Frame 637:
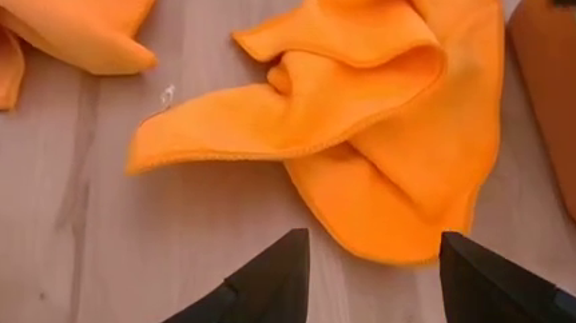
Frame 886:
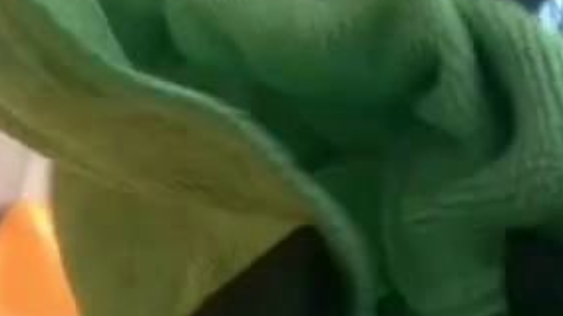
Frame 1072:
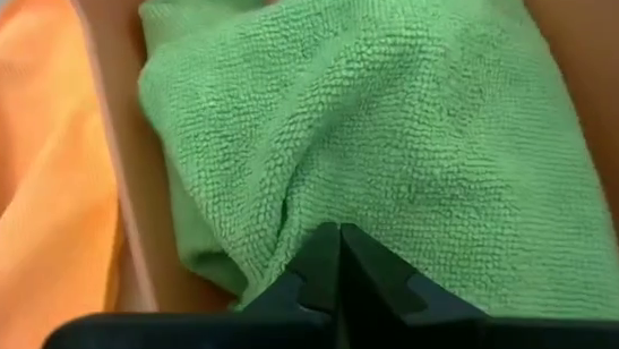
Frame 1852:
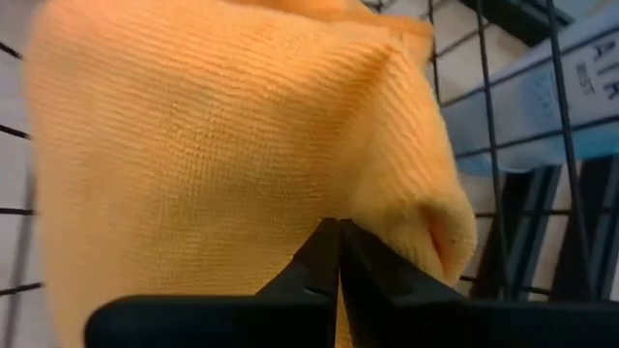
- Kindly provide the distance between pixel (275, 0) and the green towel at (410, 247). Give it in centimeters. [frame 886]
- 4.5 centimetres or so.
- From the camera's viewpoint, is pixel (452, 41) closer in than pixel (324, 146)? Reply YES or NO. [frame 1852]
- NO
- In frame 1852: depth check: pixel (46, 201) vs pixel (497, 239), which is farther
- I'd go with pixel (497, 239).
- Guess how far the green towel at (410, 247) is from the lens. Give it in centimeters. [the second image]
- 10.0 centimetres from the camera.
